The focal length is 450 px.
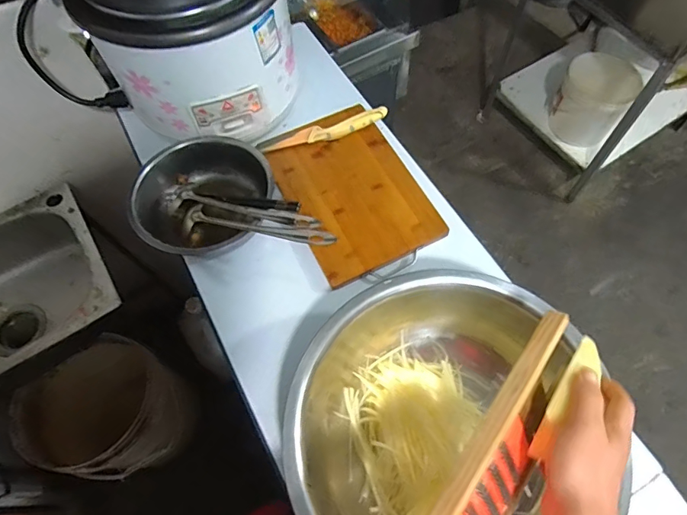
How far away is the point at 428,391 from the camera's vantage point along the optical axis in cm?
53.6

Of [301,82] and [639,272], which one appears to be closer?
[301,82]

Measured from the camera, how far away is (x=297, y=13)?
1.16 meters

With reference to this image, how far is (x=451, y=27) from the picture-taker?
218.9cm

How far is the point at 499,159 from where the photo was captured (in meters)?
1.77

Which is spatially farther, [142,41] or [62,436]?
[62,436]

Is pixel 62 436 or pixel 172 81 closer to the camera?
pixel 172 81

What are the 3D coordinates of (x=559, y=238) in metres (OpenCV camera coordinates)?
(0.816, -0.070, 1.652)

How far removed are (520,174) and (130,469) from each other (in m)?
1.58

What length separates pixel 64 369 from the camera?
1.15m

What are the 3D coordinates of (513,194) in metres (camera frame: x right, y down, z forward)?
(0.658, -0.242, 1.701)

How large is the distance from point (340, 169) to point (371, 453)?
0.43 metres

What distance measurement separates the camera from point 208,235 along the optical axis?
73.1cm

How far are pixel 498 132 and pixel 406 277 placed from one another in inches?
59.20

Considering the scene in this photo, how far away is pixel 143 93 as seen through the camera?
2.248 ft

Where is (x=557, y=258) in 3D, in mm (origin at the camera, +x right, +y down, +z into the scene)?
(806, 5, 1642)

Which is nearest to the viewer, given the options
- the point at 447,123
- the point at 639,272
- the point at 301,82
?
the point at 301,82

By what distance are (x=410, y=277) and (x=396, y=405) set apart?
15.4cm

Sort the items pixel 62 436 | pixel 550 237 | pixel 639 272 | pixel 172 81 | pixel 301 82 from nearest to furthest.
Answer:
1. pixel 172 81
2. pixel 301 82
3. pixel 62 436
4. pixel 639 272
5. pixel 550 237

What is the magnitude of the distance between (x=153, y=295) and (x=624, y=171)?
171.6 cm

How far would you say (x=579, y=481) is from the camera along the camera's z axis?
325 millimetres

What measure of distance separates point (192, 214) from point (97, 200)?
51.3 cm

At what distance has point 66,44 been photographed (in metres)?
0.80
